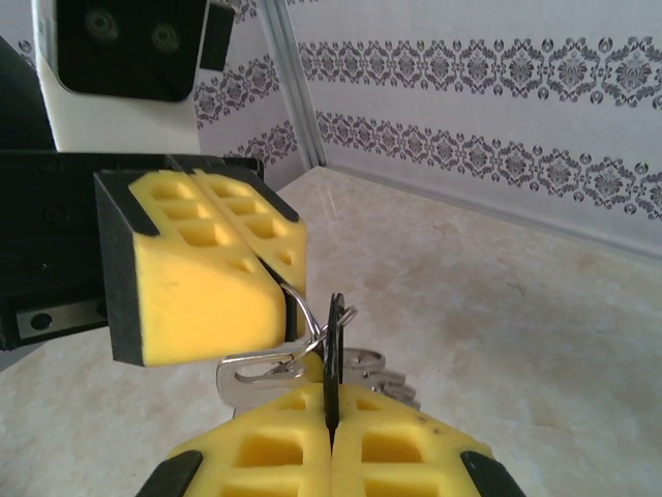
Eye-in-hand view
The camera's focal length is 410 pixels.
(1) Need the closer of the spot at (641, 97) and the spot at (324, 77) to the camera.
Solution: spot at (641, 97)
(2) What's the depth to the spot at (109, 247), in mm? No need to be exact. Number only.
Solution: 110
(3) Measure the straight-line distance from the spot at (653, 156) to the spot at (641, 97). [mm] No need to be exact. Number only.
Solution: 68
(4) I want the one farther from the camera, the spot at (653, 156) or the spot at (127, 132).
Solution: spot at (653, 156)
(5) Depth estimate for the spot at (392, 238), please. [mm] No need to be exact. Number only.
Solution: 631
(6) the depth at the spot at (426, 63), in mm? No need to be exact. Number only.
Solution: 596
